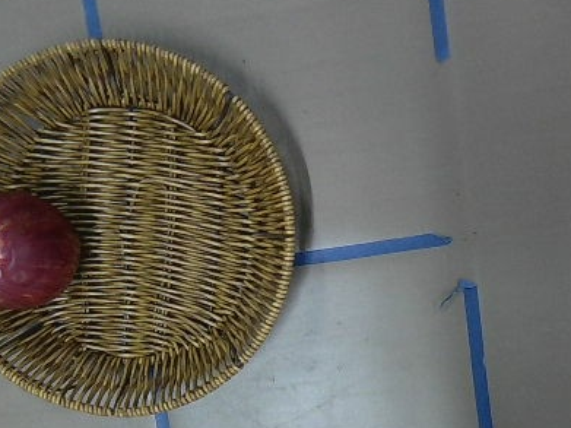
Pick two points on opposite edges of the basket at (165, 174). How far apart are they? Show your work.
Real size ≈ 25.0 cm
Edges: (113, 41), (113, 414)
Size in the image = 414 - 41 = 373 px
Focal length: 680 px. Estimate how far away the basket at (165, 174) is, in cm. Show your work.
Depth = focal length · real size / size in the image = 680 · 25.0 / 373 = 45.6 cm
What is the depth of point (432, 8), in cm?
46.2
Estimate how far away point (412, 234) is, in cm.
47.9
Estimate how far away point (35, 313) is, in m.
0.494
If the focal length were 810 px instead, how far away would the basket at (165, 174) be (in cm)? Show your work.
Depth = focal length · real size / size in the image = 810 · 25.0 / 373 = 54.3 cm
